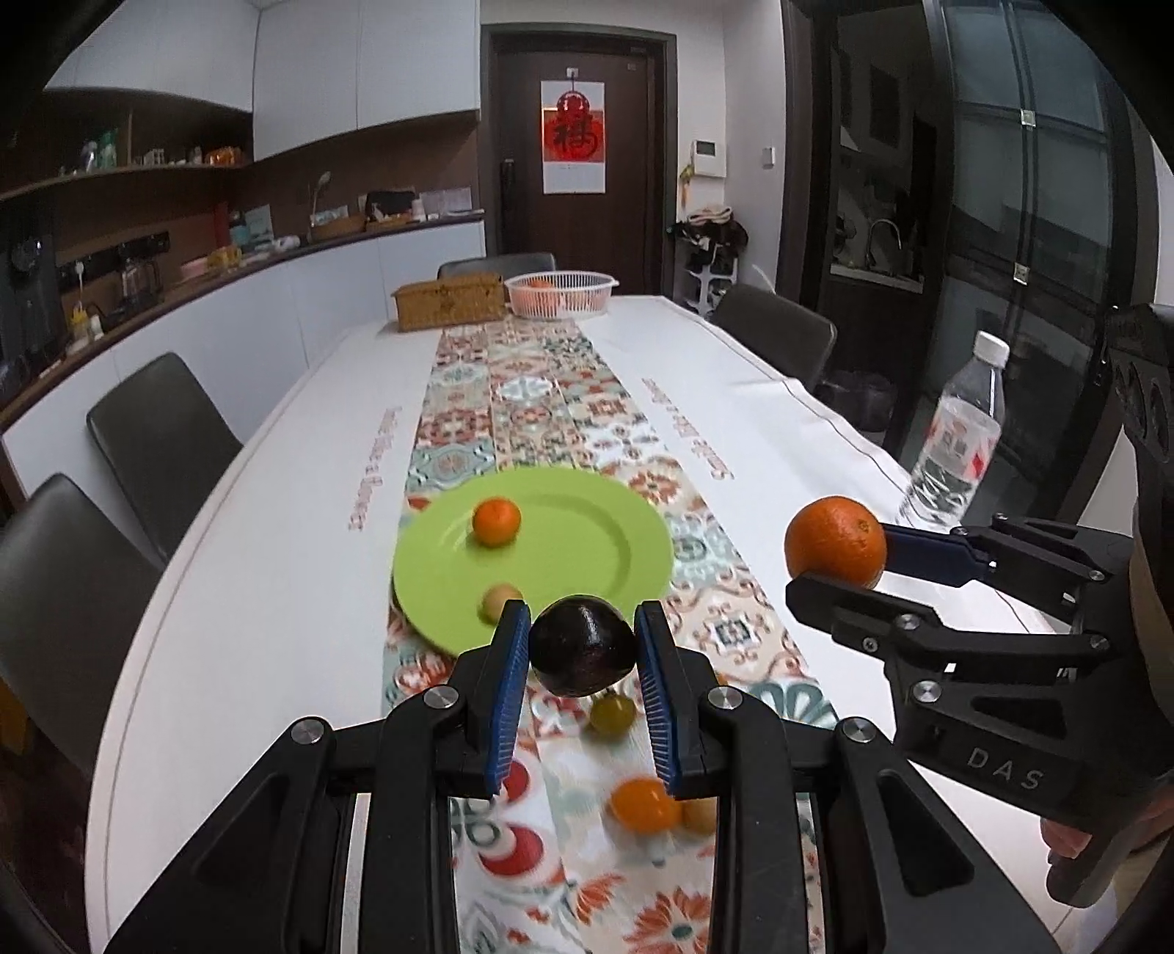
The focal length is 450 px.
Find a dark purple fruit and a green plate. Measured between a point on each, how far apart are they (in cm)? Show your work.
Dark purple fruit: at (580, 643), depth ≈ 10.5 cm
Green plate: at (588, 534), depth ≈ 38.3 cm
Difference in the image plane ≈ 0.8 cm
Depth difference = 38.3 − 10.5 = 27.8 cm
Straight-line distance = √(difference in the image plane² + depth difference²) = √(0.8² + 27.8²) = 27.8 cm
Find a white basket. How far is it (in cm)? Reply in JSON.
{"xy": [548, 296], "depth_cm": 90.3}
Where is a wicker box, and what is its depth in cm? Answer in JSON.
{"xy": [467, 299], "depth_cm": 93.0}
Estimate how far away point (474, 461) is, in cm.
48.8
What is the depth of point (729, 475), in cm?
46.2
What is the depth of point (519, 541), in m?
0.377
